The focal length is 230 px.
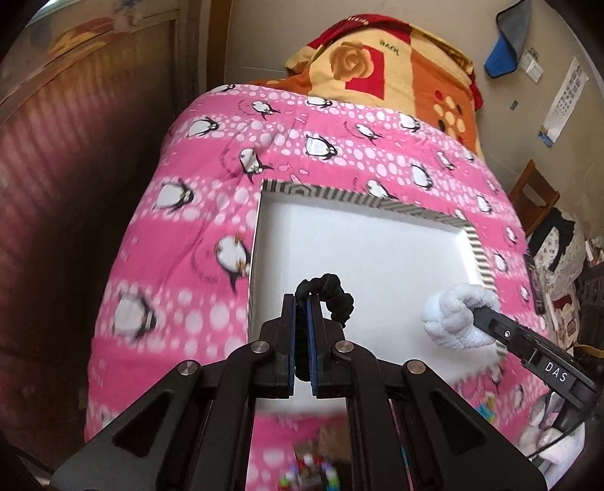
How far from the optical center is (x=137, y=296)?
0.181 meters

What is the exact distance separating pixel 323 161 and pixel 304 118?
4.14 inches

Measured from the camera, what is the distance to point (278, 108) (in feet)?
1.177

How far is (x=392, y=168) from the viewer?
1.166 ft

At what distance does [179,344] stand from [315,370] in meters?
0.159

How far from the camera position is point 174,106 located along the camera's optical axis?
0.436m

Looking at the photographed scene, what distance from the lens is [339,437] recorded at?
0.138 meters

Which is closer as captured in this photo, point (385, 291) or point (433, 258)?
point (385, 291)

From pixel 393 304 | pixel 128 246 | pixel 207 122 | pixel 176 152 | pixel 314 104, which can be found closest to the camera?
pixel 128 246

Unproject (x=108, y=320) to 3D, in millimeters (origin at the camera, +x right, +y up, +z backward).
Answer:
(-186, -72, -163)

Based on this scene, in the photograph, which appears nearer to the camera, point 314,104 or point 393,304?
point 393,304

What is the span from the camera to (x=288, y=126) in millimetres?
342

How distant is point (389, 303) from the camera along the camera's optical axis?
0.240 metres

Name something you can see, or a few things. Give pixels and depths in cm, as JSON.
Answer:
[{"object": "striped tray", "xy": [478, 253], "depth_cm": 28.2}, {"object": "black scrunchie", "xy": [332, 293], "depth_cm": 14.0}, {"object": "penguin blanket", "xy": [189, 234], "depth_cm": 22.2}]

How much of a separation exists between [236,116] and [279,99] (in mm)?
105

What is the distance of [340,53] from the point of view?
39.4cm

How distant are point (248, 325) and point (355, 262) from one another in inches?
5.53

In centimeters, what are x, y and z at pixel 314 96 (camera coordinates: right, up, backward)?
(3.5, 33.7, -44.0)
